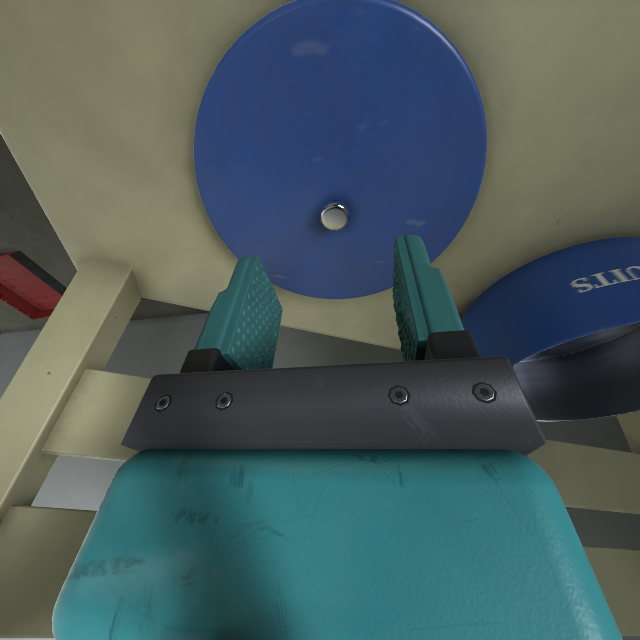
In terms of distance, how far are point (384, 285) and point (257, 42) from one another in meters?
0.185

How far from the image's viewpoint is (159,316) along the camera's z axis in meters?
1.033

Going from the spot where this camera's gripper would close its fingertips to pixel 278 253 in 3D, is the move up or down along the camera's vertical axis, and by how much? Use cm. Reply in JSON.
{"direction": "up", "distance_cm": 3.7}

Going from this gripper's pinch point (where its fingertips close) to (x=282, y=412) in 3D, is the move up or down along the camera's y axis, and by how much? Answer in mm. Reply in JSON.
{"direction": "down", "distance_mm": 42}

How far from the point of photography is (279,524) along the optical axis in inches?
1.94

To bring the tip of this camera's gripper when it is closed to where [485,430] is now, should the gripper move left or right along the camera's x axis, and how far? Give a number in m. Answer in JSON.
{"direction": "right", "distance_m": 0.028}

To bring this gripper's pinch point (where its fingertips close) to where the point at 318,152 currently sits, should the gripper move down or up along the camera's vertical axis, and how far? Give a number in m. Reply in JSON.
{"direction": "up", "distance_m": 0.085}

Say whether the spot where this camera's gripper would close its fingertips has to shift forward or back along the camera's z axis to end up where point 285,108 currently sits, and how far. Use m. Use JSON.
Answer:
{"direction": "forward", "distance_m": 0.023}

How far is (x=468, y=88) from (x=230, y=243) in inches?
7.30

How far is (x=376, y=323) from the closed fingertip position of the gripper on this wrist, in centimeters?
20.7

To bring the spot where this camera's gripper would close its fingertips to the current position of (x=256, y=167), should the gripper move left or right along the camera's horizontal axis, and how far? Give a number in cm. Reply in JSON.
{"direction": "left", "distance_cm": 4.7}

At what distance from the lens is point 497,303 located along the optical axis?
255mm

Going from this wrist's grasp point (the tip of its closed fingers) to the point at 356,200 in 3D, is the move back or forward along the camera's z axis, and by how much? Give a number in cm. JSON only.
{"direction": "forward", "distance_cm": 6.2}

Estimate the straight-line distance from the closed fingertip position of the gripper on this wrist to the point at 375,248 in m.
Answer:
0.108

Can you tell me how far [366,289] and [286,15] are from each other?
0.186 meters

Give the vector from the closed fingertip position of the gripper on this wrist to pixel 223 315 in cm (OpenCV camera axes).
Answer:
(-4.0, 1.8, -3.2)

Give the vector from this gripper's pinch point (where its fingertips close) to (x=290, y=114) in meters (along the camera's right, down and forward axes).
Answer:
(-0.022, -0.099, 0.025)

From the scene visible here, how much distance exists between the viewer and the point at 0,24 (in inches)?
5.70

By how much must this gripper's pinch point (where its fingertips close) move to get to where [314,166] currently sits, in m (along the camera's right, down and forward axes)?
(-0.009, -0.080, 0.046)

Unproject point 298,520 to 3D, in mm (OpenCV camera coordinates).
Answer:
(-4, 37, 49)
